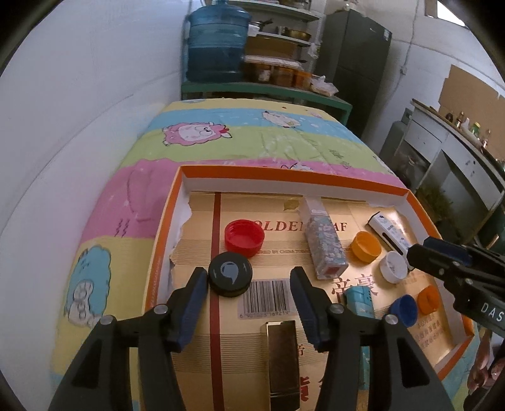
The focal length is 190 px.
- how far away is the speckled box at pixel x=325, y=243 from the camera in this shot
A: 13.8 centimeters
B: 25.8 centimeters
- A
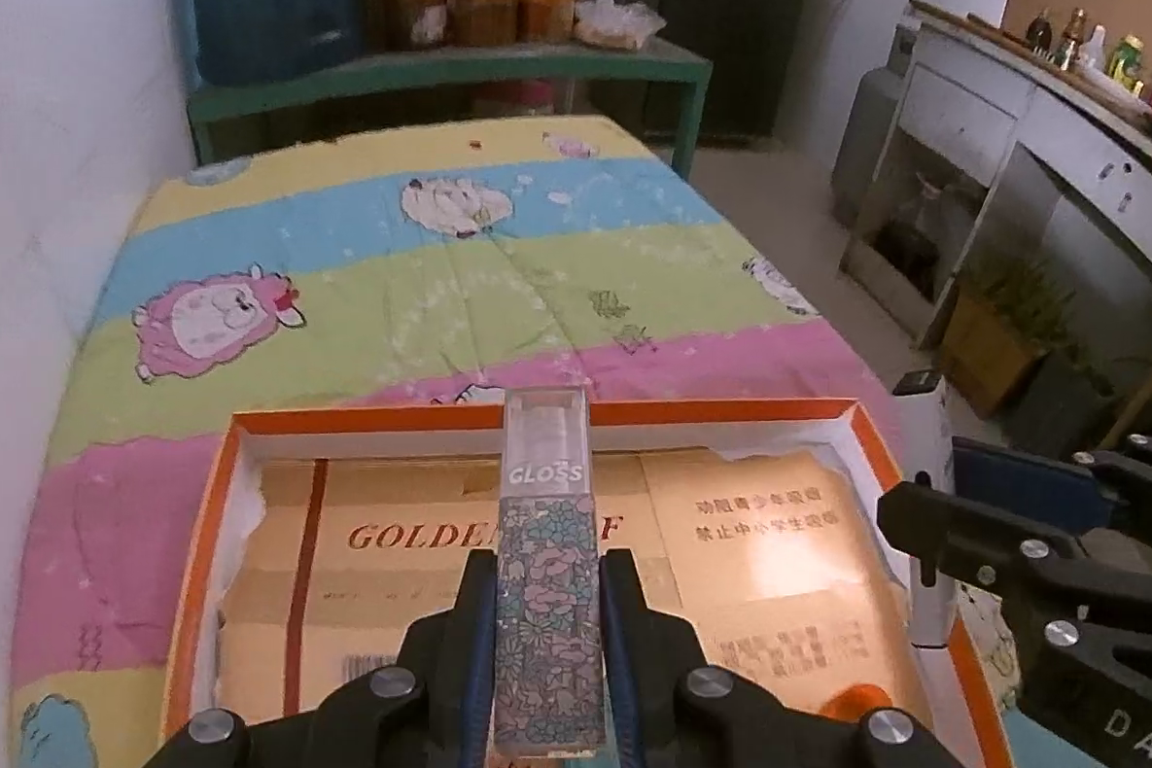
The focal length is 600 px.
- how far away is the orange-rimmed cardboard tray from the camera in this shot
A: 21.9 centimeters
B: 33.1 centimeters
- A
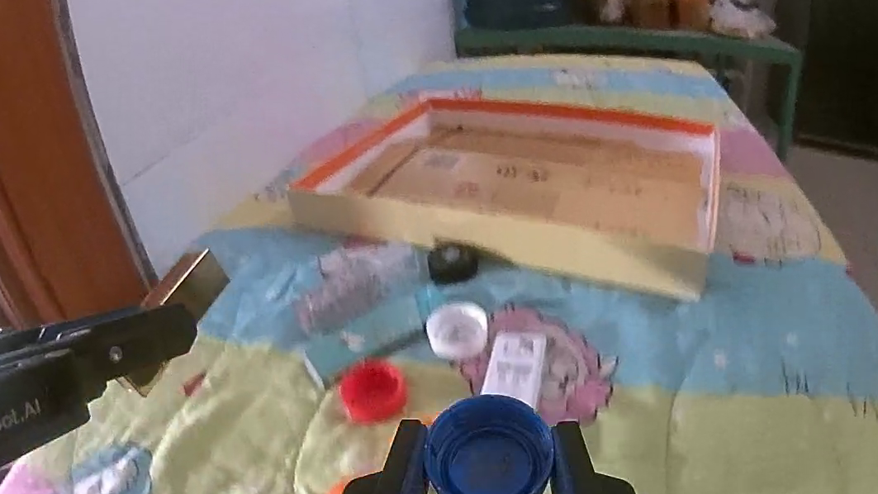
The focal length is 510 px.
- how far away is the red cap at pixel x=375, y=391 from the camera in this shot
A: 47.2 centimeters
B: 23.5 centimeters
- B
